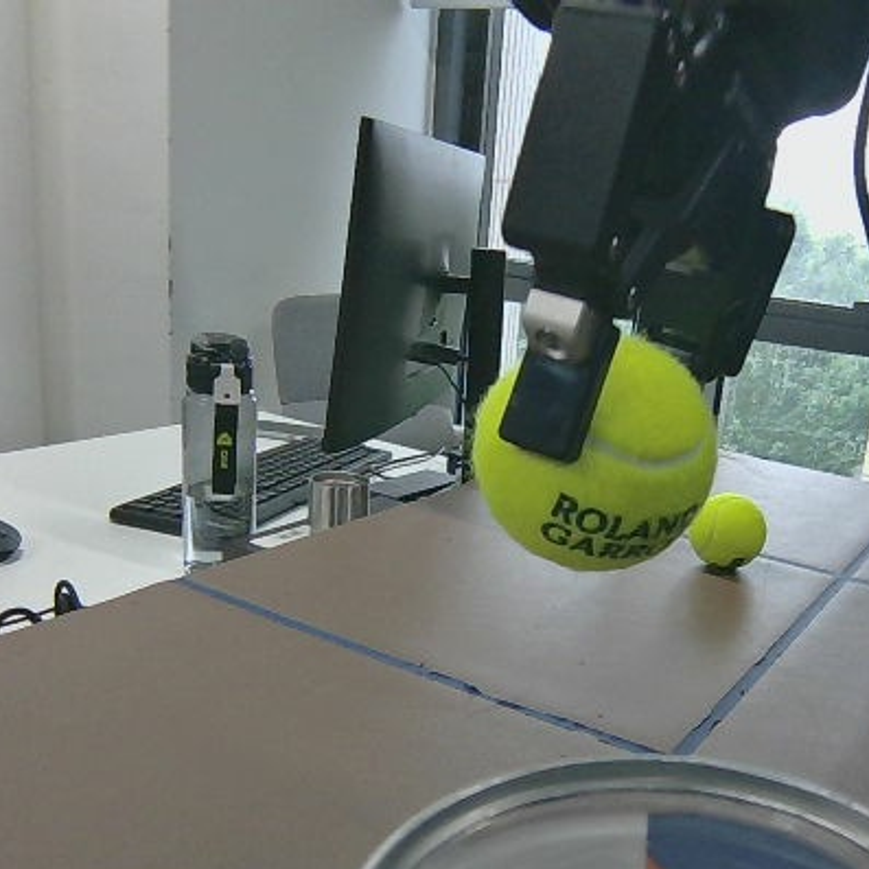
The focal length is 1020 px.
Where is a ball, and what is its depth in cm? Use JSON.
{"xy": [732, 526], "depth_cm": 87.6}
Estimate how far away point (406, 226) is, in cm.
105.1
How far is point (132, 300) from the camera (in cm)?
220.8
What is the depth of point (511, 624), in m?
0.737
